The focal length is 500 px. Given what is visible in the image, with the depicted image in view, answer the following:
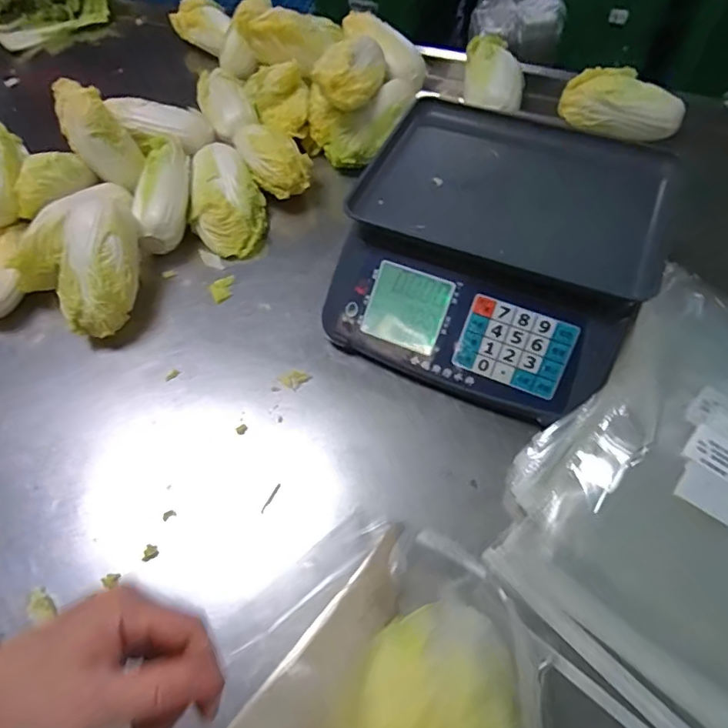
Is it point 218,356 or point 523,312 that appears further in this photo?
point 218,356

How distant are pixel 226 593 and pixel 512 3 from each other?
2.003 m

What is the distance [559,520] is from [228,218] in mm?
566

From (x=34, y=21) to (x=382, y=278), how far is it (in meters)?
1.054

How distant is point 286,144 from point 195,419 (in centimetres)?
42.2

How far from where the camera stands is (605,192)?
0.602m

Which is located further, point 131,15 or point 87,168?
point 131,15

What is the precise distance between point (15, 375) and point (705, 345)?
820mm

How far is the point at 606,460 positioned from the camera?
0.509 metres

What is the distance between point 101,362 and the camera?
0.632 meters

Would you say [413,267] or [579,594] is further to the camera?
[413,267]

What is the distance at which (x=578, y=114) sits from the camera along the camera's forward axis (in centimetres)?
79.7

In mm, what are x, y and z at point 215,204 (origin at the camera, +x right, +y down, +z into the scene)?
(-209, -225, 704)

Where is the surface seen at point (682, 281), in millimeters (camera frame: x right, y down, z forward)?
(380, -99, 598)

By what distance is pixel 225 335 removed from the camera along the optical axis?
64.8cm

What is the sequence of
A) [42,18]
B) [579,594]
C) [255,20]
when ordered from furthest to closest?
[42,18], [255,20], [579,594]

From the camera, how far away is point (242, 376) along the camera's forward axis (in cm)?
61.5

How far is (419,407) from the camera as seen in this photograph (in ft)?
1.898

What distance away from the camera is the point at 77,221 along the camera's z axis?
2.094ft

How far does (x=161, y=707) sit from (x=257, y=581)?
0.847ft

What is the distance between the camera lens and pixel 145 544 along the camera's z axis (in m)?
0.506

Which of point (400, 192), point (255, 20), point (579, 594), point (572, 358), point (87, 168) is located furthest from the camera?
point (255, 20)

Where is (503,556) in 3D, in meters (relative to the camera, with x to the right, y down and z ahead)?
(0.136, 0.187, 0.486)
